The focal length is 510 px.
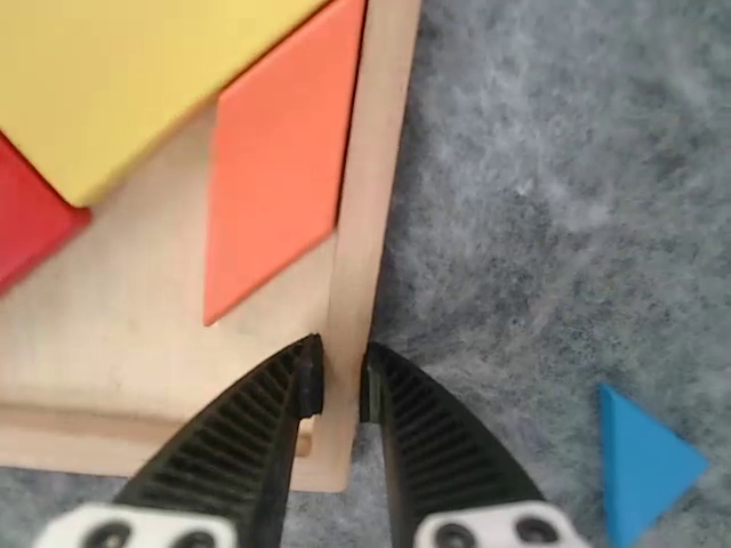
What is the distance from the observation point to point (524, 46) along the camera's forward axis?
0.11 meters

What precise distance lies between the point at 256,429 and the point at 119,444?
49mm

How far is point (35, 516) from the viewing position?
0.13m

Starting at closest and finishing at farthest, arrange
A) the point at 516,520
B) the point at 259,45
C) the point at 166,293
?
1. the point at 516,520
2. the point at 259,45
3. the point at 166,293

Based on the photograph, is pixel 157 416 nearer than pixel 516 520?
No

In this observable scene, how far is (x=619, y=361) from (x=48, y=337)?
5.46 inches

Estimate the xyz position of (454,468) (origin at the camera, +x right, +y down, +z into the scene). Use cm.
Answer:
(1.3, 3.2, 8.4)

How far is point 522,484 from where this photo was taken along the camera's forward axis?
8.0 centimetres

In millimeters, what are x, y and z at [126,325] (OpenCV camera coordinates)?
(-59, 12, 122)

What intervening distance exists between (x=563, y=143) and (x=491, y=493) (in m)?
0.07

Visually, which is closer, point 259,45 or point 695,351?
point 259,45

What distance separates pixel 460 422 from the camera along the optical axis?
94mm

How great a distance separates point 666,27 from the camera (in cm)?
10.9

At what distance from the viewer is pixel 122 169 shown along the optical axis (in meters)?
0.11

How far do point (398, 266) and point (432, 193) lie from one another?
1.9cm

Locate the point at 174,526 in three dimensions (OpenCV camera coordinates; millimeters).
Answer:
(-27, 34, 70)

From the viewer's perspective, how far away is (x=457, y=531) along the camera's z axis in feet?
0.23

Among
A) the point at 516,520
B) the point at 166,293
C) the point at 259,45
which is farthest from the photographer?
the point at 166,293

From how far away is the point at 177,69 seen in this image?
0.10 m

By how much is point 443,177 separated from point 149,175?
0.214 ft

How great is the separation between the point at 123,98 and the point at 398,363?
0.252ft

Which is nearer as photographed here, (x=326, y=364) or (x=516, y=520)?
(x=516, y=520)

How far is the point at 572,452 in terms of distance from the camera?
136 mm
